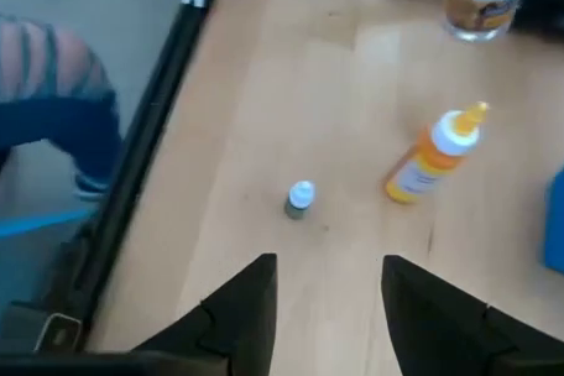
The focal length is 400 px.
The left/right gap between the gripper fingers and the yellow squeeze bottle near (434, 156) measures 0.08 m to the right.
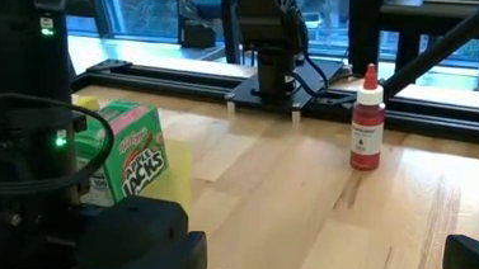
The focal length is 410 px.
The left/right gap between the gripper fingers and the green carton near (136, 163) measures 0.14 m to the left.
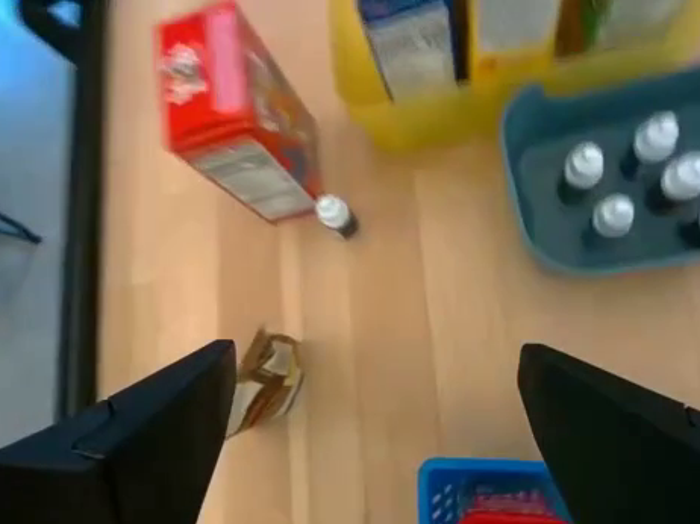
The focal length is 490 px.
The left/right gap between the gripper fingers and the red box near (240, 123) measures 0.05 m to the left.
